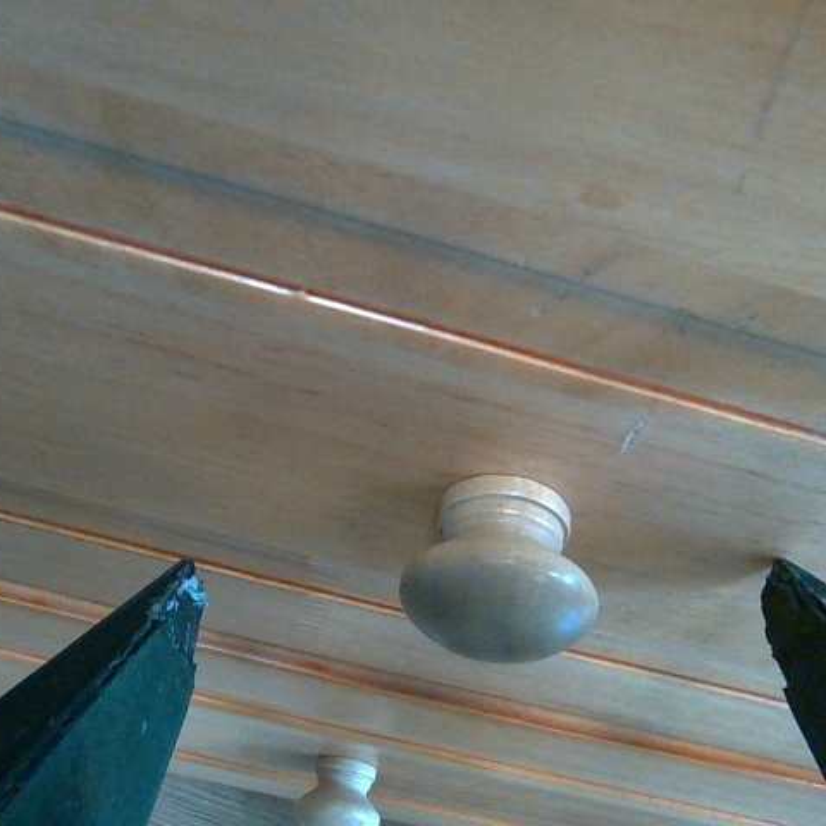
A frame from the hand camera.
The left-right offset of the knob with respect to the end effector is 0.2 cm right.
